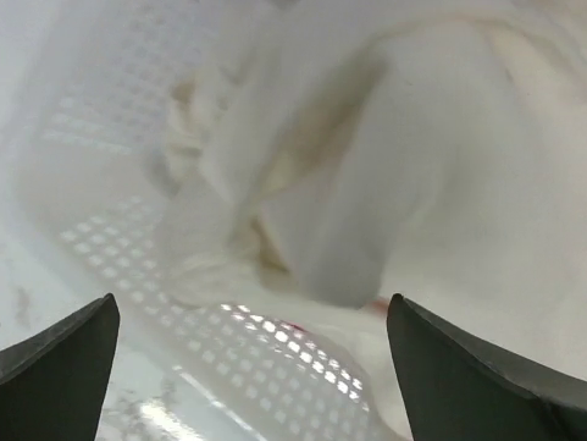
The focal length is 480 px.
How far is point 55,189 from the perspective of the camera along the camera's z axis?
0.353 metres

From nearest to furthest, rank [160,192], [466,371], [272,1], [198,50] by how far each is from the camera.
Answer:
[466,371]
[272,1]
[198,50]
[160,192]

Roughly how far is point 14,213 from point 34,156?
0.165ft

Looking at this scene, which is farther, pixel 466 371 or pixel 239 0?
pixel 239 0

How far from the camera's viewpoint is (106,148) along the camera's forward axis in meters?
0.342

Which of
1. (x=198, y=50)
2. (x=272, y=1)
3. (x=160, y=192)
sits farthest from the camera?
(x=160, y=192)

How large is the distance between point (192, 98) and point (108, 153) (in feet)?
0.300

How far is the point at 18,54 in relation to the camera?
0.337 m

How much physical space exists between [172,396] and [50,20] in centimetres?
29.7

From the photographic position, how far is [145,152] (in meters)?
0.339

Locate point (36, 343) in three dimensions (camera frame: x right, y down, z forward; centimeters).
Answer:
(-5.7, 2.7, 10.0)

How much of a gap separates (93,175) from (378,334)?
234 mm

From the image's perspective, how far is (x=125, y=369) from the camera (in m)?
0.375

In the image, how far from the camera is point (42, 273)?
0.368 metres

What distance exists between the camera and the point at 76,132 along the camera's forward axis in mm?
343

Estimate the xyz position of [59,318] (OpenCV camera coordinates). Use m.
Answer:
(-0.193, 0.080, 0.374)

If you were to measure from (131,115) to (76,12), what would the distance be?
0.079 metres

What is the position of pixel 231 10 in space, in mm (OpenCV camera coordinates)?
(-40, -133, 305)

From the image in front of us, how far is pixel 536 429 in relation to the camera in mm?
73

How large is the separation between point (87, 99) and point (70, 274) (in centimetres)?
13.6

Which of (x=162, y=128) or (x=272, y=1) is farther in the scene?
(x=162, y=128)

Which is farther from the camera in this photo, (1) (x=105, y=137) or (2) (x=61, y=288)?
(2) (x=61, y=288)

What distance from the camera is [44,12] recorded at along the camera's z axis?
12.98 inches
